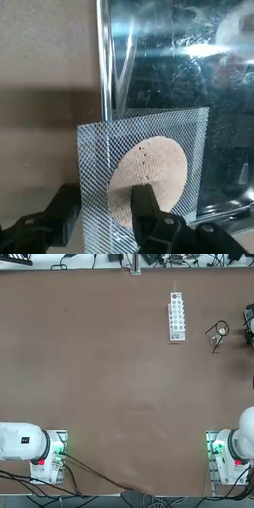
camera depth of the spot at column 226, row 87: 0.19 m
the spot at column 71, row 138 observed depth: 0.16 m
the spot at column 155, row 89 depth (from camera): 0.17 m
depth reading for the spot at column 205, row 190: 0.22 m
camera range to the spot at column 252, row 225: 0.23 m
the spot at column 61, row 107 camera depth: 0.15 m
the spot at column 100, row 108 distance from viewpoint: 0.16 m
